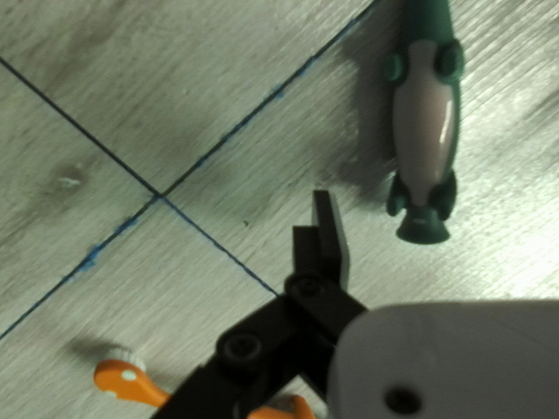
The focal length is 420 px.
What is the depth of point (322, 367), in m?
0.111
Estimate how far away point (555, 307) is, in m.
0.080
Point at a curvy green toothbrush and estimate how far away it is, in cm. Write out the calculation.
Pixel: (424, 67)
Endpoints: (393, 122), (459, 122)
Size in the image = 459 - 393 = 66 px
Physical size ≈ 2.4 cm
Depth = focal length · physical size / size in the image = 420 · 2.4 / 66 = 15.3 cm
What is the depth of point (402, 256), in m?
0.197
